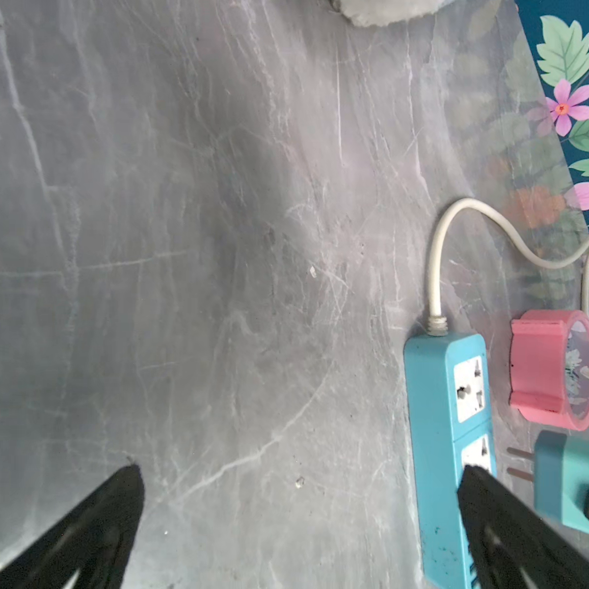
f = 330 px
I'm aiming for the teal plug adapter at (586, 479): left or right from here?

right

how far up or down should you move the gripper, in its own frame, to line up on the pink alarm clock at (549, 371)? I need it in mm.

95 down

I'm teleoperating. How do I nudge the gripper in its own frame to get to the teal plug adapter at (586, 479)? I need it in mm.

151 to the right / 74 down / 54 forward

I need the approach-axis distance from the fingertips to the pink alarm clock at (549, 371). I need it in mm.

164

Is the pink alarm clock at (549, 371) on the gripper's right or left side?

right

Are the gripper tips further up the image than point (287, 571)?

yes

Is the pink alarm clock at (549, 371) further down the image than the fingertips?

no

